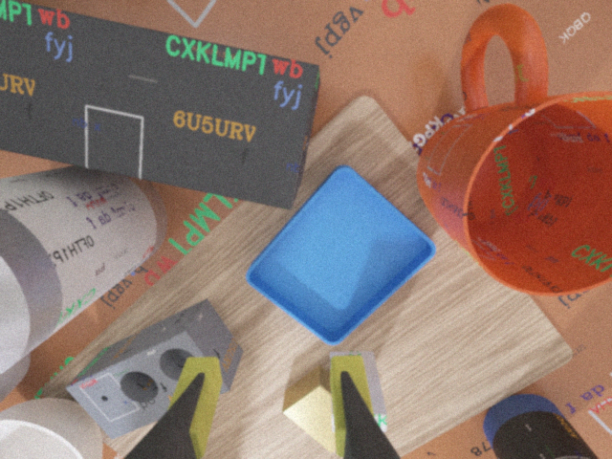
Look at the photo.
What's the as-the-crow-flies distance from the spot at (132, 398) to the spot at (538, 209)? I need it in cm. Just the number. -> 26.4
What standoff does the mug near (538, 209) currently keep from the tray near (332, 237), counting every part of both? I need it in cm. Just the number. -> 1.1
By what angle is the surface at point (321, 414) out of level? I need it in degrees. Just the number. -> 0
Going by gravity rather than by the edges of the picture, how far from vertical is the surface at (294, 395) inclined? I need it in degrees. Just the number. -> 0
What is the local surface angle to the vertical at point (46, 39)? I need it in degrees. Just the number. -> 90
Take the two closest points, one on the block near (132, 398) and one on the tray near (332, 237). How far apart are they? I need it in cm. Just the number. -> 3.8
